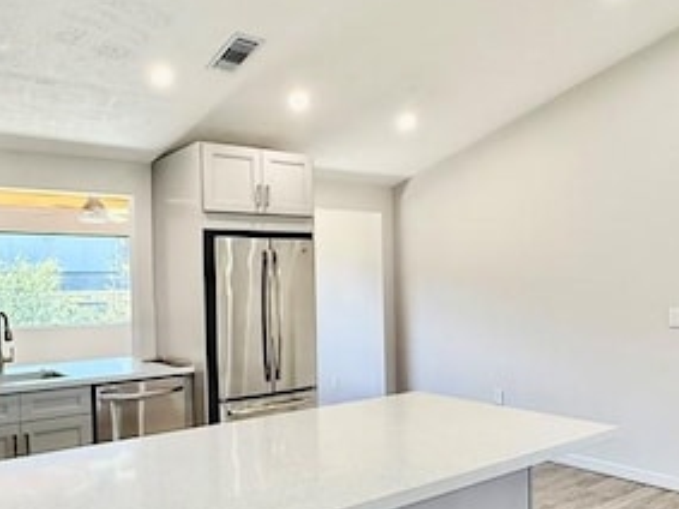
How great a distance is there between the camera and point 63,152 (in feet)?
13.2

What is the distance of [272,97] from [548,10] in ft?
5.16

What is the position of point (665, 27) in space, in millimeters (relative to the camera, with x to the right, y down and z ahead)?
(1953, -1355, 4207)

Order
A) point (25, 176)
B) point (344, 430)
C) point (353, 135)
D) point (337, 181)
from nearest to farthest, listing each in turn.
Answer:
point (344, 430)
point (25, 176)
point (353, 135)
point (337, 181)

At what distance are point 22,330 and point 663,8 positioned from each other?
526 cm

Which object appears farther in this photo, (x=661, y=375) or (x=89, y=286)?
(x=89, y=286)

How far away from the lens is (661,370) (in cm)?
428

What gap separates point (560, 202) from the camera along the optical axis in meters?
4.82

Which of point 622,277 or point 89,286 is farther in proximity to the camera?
point 89,286

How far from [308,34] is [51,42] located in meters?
1.22

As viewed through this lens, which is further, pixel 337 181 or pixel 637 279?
pixel 337 181

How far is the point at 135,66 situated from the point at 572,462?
3.97 m

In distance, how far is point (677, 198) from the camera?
425 centimetres

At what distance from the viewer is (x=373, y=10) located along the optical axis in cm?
328

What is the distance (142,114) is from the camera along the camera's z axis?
3.67 metres

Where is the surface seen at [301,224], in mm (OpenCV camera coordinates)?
(-287, -192, 4488)

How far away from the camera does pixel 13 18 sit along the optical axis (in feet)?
8.73

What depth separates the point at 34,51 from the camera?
2.92 metres

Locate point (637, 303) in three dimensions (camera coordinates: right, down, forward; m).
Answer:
(1.93, 0.34, 4.41)

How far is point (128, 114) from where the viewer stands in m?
3.64

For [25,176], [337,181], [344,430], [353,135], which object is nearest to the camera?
[344,430]

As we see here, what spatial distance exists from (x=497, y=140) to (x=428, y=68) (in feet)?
4.63

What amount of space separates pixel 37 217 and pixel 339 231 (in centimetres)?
286
